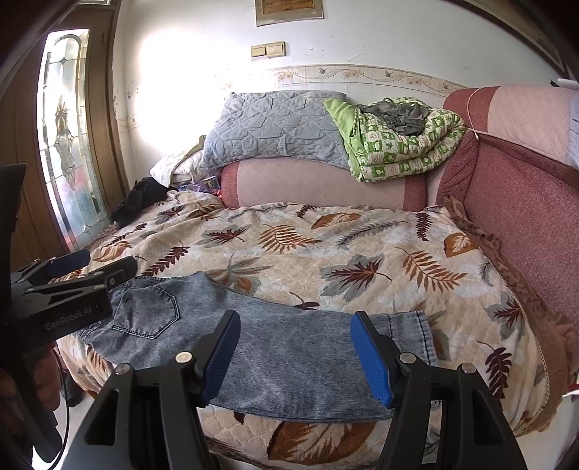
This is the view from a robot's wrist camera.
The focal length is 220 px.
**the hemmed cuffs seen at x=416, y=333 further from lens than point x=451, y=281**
nope

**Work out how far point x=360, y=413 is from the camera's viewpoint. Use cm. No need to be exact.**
20

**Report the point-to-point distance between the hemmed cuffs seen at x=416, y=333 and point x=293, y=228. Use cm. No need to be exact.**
43

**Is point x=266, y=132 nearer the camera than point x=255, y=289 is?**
nope

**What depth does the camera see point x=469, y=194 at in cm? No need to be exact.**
61

